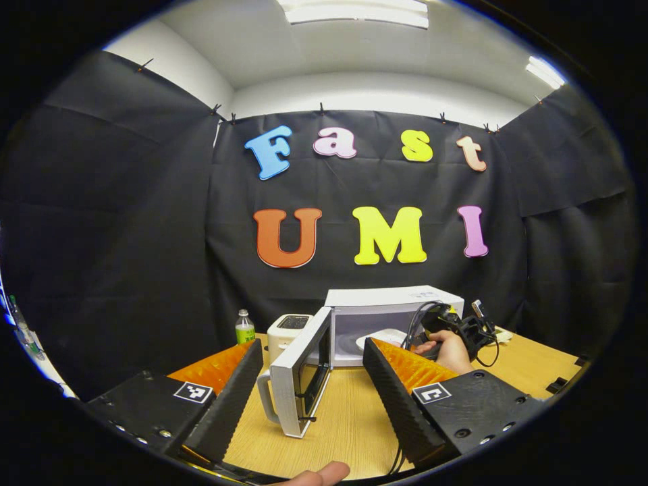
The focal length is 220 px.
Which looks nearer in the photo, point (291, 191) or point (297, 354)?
point (297, 354)

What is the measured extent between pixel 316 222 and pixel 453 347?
0.797 metres

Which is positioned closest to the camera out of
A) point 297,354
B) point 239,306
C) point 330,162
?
point 297,354

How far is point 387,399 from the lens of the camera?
8.2 centimetres

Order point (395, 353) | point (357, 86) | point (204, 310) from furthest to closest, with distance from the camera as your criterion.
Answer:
point (357, 86)
point (204, 310)
point (395, 353)

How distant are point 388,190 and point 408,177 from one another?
0.143 m

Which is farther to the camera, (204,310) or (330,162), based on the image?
(330,162)

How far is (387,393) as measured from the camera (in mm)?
85

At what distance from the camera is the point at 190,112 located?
0.769 metres

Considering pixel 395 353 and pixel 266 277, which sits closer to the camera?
pixel 395 353

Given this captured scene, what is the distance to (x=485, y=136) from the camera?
0.987 metres

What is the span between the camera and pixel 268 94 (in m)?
1.236

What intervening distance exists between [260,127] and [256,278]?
94.3 cm

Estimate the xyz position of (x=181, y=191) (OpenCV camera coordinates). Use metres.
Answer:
(-0.626, -0.261, 0.775)

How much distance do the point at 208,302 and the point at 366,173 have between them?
1.017 metres

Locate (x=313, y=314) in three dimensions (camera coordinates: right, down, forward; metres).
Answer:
(-0.044, 0.350, 0.878)

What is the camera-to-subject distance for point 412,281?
2.974 ft

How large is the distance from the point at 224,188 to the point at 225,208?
0.120 m

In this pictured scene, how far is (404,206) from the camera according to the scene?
0.968m

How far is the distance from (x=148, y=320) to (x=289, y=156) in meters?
1.066

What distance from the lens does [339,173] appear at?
996 millimetres

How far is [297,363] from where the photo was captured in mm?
240

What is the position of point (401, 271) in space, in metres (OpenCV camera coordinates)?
(0.350, 0.145, 0.916)
